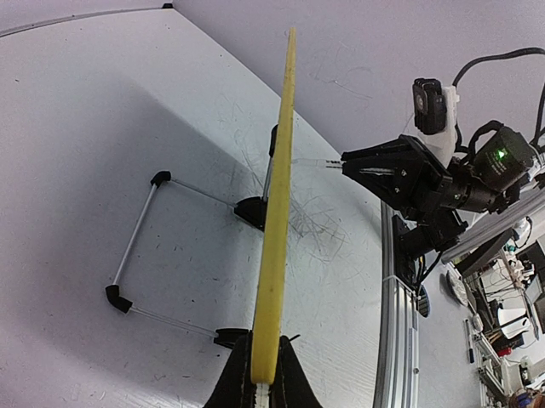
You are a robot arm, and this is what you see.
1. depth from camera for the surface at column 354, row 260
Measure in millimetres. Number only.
462
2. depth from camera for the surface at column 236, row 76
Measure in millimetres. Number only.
561
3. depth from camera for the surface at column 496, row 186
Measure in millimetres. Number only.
248
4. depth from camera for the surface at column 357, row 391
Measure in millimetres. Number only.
304
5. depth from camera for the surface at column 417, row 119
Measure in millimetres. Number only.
268
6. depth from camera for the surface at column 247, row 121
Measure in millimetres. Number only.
484
